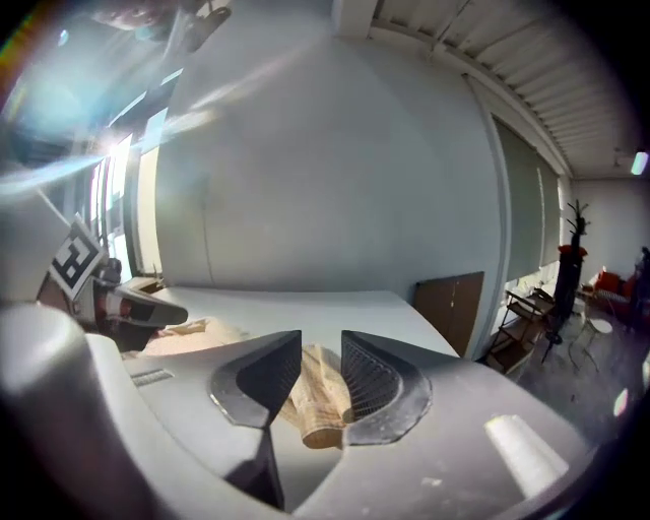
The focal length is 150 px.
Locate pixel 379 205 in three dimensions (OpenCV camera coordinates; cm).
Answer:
(26.0, -24.0, 67.4)

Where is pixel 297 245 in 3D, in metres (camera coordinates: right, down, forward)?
(-0.120, -0.053, 0.685)

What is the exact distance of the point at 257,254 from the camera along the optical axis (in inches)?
27.00

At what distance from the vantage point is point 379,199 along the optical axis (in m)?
0.670

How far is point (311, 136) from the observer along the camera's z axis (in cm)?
61.1

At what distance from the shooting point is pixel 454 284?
2.413 feet

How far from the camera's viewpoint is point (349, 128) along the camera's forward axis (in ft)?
2.005

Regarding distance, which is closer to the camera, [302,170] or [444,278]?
[302,170]

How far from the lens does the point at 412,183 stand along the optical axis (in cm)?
66.5

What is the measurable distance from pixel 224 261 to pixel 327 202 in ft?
1.883

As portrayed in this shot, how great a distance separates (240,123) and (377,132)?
69.6cm

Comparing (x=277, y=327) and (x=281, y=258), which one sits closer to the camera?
(x=277, y=327)

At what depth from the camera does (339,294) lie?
23.04 inches

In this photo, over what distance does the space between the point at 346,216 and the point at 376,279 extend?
335 millimetres

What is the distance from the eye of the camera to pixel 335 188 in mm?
655

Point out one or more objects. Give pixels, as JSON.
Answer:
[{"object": "pants", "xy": [320, 401]}]

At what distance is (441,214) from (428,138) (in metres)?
0.441
